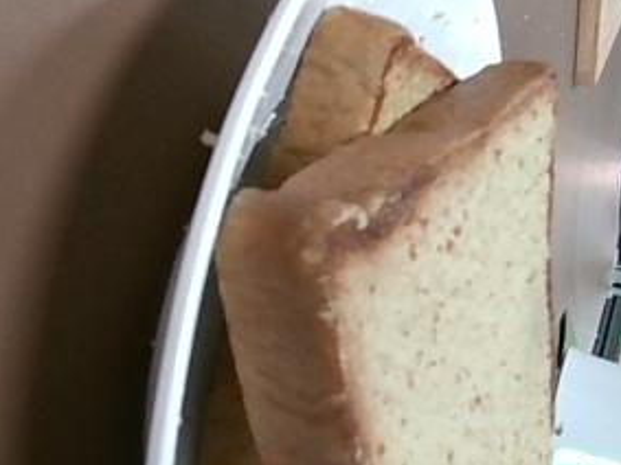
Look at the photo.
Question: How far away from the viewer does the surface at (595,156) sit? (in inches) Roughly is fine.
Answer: 36 in

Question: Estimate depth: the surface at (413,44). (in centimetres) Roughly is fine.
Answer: 16 cm

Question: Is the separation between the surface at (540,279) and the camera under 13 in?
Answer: Yes

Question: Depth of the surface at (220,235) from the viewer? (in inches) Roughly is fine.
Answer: 5 in

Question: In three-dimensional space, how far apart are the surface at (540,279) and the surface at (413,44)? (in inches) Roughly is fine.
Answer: 3 in

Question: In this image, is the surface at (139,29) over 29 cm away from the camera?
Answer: No

